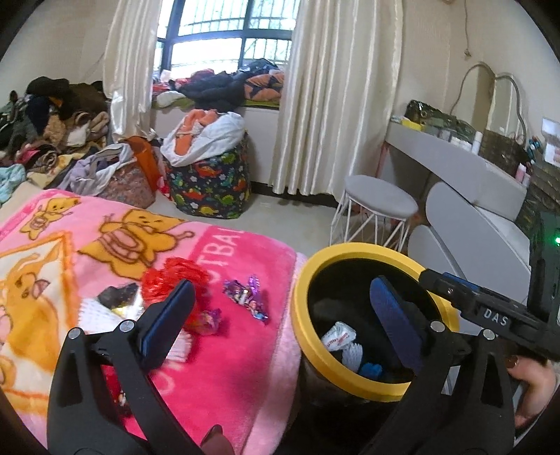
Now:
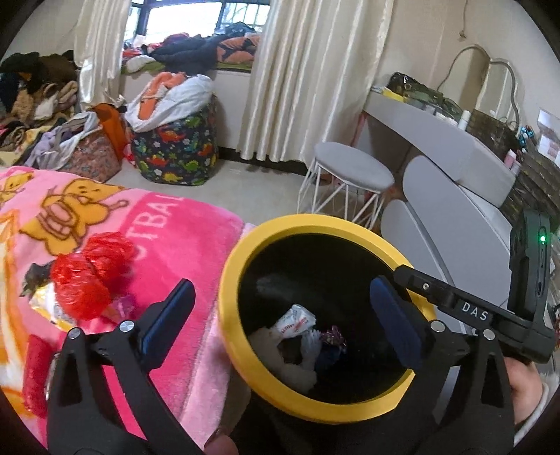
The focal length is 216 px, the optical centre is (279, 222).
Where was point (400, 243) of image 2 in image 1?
[426, 265]
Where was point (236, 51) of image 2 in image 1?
[263, 89]
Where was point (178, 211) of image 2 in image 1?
[242, 242]
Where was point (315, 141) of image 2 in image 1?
[343, 174]
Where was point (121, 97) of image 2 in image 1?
[152, 131]
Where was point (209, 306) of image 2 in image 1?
[280, 318]
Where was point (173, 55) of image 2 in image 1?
[202, 92]
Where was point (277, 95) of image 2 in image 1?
[305, 131]
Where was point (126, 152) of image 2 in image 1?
[160, 184]
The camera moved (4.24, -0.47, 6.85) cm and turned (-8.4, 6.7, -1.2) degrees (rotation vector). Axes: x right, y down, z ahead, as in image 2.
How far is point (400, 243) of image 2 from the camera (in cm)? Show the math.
In image 1: (426, 265)
Lens distortion: too large to triangulate
Depth by eye ≈ 68.9 cm
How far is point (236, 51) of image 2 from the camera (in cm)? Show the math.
In image 1: (263, 89)
Lens distortion: too large to triangulate
Depth by eye ≈ 100.8 cm
